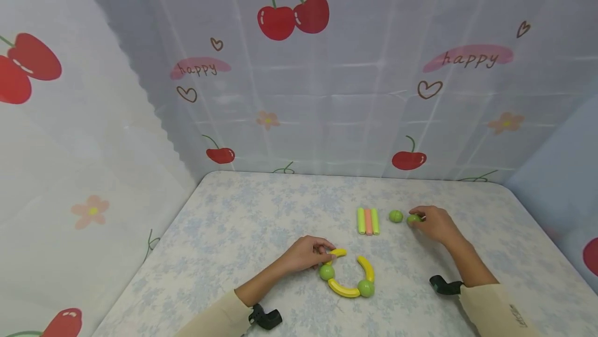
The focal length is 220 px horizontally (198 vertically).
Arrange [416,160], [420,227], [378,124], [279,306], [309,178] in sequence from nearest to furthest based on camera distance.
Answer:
[279,306], [420,227], [378,124], [416,160], [309,178]

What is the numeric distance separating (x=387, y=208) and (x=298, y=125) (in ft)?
1.224

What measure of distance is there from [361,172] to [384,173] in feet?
0.237

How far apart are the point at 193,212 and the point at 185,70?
0.446 metres

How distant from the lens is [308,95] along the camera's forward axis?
0.570 metres

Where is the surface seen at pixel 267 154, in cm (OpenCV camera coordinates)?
(-9.9, -5.3, 74.9)

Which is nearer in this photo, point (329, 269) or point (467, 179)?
point (329, 269)

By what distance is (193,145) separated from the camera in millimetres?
725

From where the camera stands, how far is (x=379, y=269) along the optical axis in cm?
51.4

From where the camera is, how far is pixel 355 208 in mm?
657

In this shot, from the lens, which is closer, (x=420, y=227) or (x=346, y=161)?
(x=420, y=227)

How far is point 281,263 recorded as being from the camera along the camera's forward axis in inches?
18.26

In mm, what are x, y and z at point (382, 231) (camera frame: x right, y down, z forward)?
(227, 185, 590)

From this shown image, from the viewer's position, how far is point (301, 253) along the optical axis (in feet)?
1.600

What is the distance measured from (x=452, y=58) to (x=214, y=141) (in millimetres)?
672

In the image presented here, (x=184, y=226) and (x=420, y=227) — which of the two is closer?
(x=420, y=227)

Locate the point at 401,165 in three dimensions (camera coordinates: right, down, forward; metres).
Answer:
(0.329, -0.009, 0.703)

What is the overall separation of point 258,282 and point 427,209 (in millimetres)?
419

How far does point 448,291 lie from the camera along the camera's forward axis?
439 mm

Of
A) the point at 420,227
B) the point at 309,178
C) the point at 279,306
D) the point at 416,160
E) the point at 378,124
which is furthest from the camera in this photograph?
the point at 309,178

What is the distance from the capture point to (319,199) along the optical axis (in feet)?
2.298

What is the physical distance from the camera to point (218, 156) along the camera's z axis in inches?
30.71

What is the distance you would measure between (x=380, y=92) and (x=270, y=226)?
485mm
